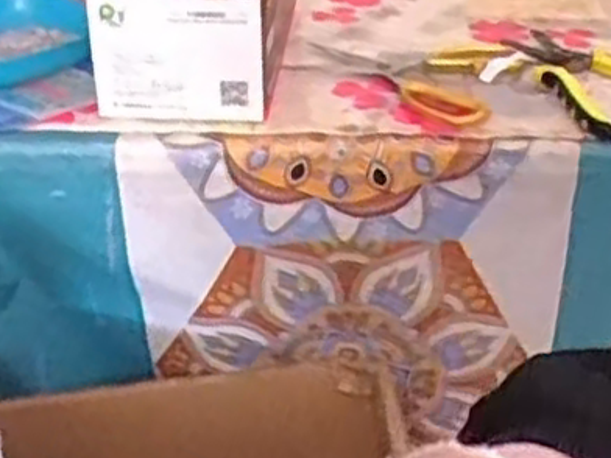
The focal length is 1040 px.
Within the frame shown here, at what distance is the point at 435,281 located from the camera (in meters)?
0.779

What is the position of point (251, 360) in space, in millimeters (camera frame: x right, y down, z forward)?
(-42, 104, 827)

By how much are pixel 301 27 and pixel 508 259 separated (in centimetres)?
26.7

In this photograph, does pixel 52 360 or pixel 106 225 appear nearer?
pixel 106 225

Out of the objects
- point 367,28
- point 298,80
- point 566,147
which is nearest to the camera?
point 566,147

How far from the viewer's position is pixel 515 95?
0.758 meters

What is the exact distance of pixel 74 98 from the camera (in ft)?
2.498

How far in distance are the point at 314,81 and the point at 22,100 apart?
21.6 cm

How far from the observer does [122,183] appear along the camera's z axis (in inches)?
28.64

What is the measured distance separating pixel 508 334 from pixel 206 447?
0.256 m

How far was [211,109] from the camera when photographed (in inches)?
28.78

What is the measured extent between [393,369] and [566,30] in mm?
311

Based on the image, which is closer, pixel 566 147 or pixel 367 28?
pixel 566 147

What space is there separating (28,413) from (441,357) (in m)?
0.327

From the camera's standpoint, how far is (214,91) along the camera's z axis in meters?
0.724

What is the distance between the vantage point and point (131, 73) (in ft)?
2.358

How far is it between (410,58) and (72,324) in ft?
1.124

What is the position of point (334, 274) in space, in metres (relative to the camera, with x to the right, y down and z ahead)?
(0.021, 0.034, 0.776)

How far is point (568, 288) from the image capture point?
2.551 feet

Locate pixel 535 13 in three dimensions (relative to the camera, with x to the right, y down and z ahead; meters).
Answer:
(0.198, -0.186, 0.885)

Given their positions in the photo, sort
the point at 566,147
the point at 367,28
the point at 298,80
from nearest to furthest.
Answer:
the point at 566,147 → the point at 298,80 → the point at 367,28

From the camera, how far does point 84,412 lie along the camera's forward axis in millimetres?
826

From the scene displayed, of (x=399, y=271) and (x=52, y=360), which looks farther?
(x=52, y=360)
